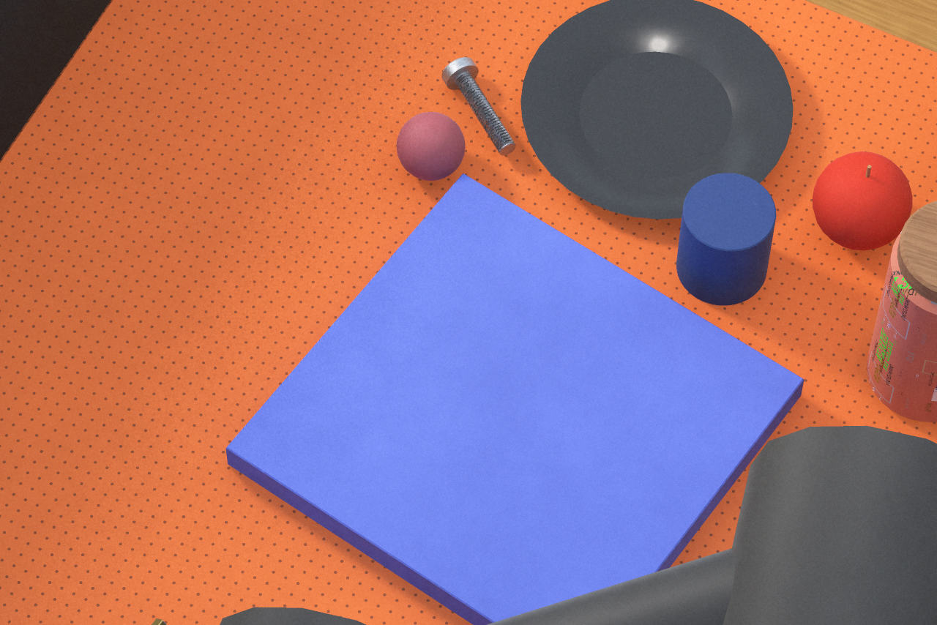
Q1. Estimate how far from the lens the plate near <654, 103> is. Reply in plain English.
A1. From the lens, the plate near <654, 103> is about 6.6 feet away.

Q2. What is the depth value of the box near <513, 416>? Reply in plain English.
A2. The depth of the box near <513, 416> is 6.2 feet.

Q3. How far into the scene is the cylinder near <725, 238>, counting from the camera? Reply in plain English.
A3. Looking through the camera, the cylinder near <725, 238> is about 6.2 feet away.

